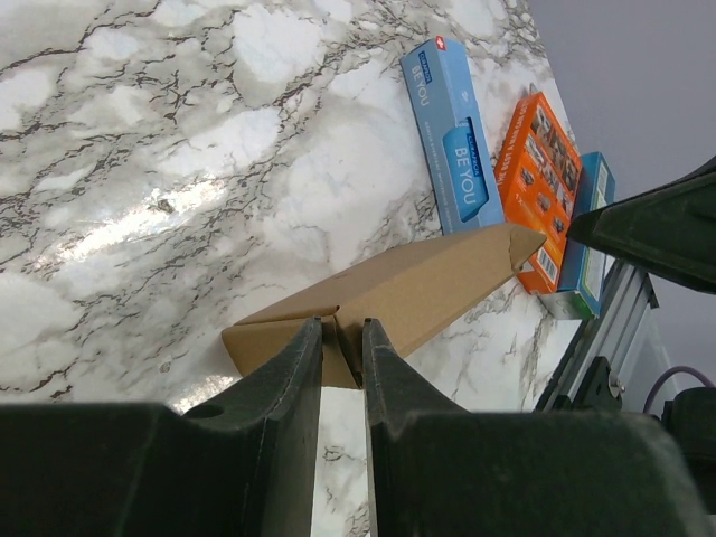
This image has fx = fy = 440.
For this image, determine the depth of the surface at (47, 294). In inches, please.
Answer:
6.3
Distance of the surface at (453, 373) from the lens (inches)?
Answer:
12.3
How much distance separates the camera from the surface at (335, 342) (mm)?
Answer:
147
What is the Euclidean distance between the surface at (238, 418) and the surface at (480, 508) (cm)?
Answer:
4.9
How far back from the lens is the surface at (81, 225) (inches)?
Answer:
6.7
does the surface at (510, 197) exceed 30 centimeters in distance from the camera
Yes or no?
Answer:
yes
